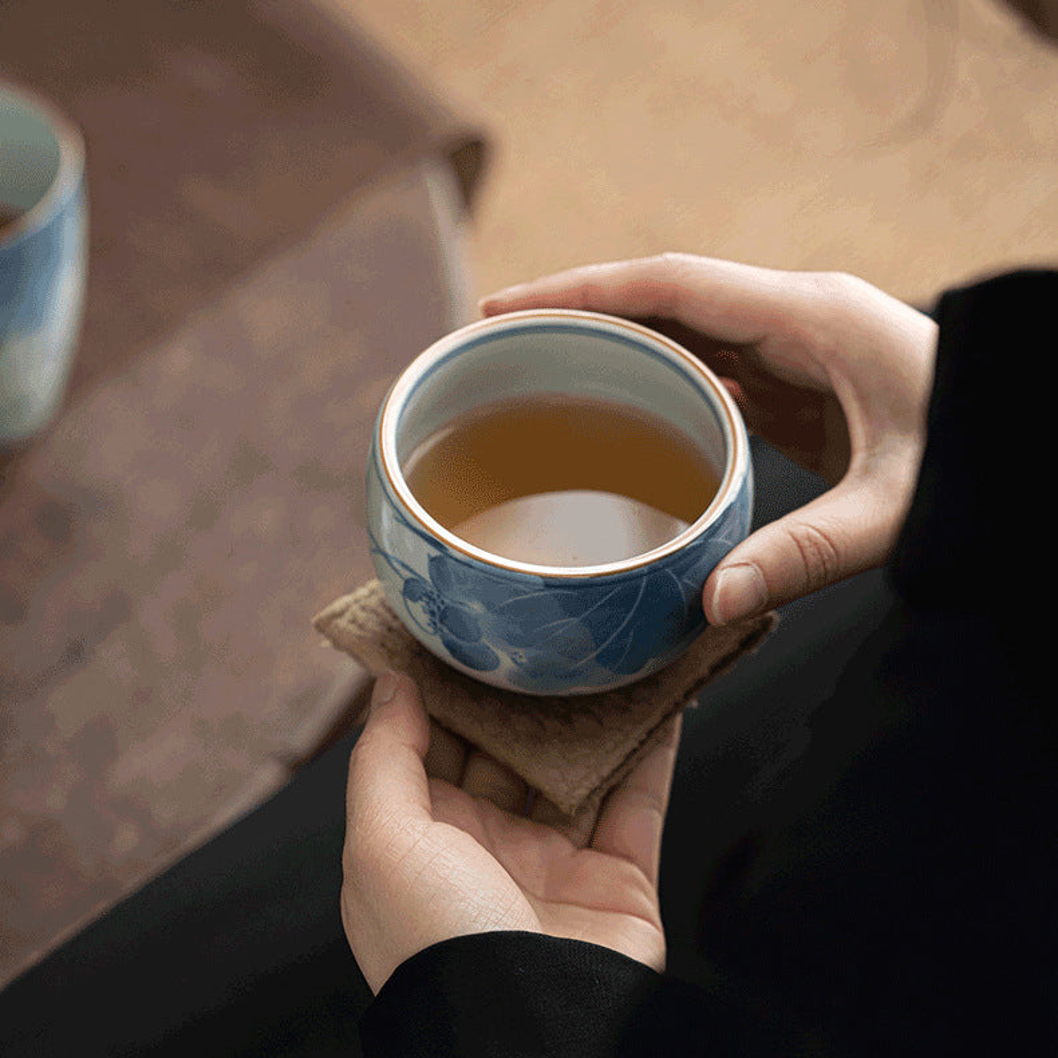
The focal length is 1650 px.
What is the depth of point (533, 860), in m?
0.405
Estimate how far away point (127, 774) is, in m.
0.409
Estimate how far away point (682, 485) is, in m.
0.386
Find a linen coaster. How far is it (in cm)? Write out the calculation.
Position in the image: (541, 725)
Endpoints: (316, 628), (666, 721)
Size in the image = √((666 - 316)² + (721 - 628)²) = 362 px
Real size ≈ 8.6 cm
Distance from the camera = focal length · real size / size in the image = 1650 · 8.6 / 362 = 39.2 cm
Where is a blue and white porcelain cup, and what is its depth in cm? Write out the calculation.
Position in the image: (552, 599)
Endpoints: (528, 693), (576, 312)
Size in the image = √((576 - 528)² + (693 - 312)²) = 384 px
Real size ≈ 8.2 cm
Distance from the camera = focal length · real size / size in the image = 1650 · 8.2 / 384 = 35.2 cm
